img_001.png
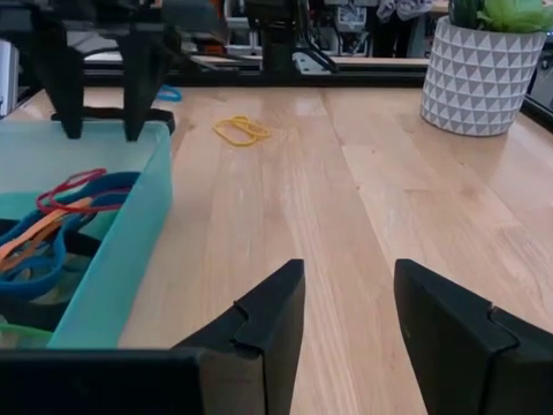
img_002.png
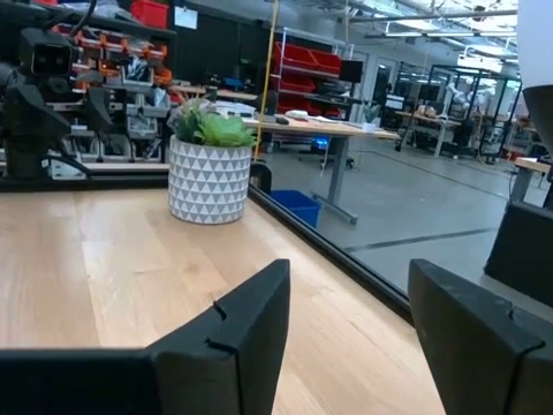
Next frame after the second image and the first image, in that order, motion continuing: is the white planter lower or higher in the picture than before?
Higher
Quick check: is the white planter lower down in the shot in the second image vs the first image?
Yes
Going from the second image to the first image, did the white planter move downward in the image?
No
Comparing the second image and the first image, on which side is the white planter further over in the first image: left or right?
Right
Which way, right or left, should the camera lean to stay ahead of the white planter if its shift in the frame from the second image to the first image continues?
Right
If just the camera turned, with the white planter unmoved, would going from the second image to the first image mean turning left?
Yes
